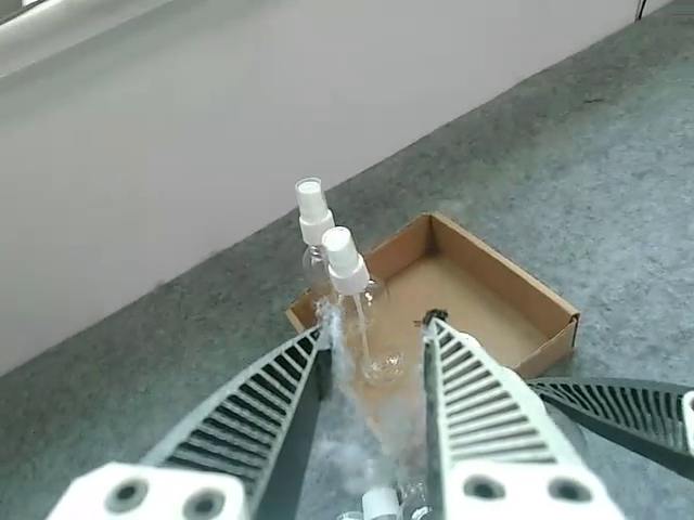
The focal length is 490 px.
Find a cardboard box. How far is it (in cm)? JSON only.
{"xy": [435, 265], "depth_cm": 42.5}
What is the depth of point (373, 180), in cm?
53.6
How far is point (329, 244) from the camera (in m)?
0.28
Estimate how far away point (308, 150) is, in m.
0.51
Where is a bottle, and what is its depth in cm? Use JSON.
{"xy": [317, 219], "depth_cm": 31.7}
